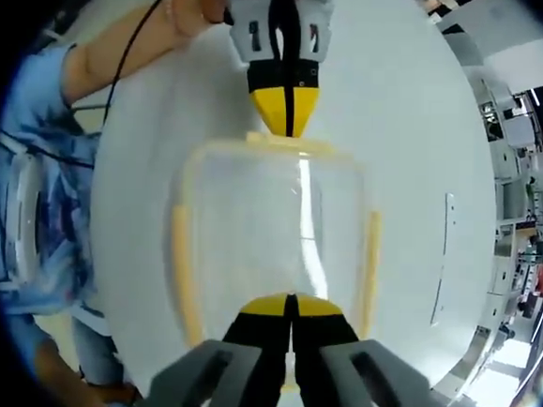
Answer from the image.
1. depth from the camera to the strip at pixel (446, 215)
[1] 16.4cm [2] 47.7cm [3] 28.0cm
3
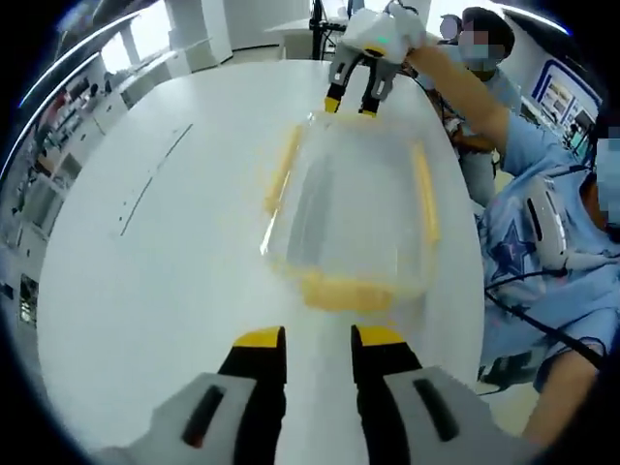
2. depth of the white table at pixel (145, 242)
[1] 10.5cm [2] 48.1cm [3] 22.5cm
3
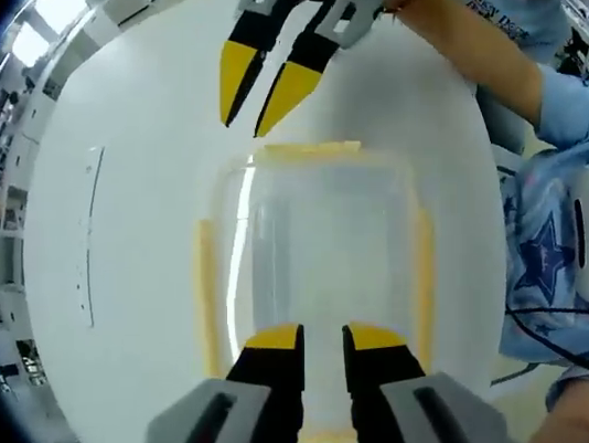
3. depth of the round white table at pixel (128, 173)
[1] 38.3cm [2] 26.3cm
2
